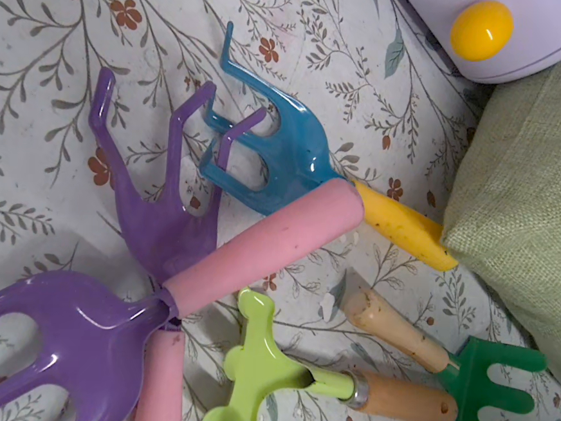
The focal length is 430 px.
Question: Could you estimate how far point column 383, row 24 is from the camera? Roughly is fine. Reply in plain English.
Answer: From where the picture was taken, point column 383, row 24 is about 336 mm away.

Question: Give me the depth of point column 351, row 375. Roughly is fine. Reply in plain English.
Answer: Seen from the camera, point column 351, row 375 lies at a depth of 253 mm.

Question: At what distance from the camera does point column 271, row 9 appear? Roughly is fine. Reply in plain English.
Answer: The photo places point column 271, row 9 at a depth of 272 mm.

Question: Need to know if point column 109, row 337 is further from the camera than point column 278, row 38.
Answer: no

